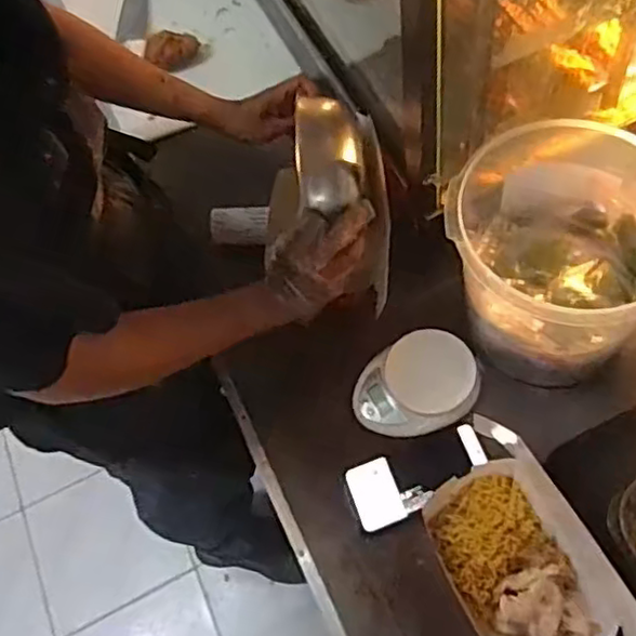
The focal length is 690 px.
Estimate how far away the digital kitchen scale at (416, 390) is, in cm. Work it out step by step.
Endpoints: (354, 384), (481, 384)
Real size ≈ 15.0 cm
Size in pixels = 481 - 354 = 127 px
Distance = focal length · real size / size in pixels = 690 · 15.0 / 127 = 81.5 cm
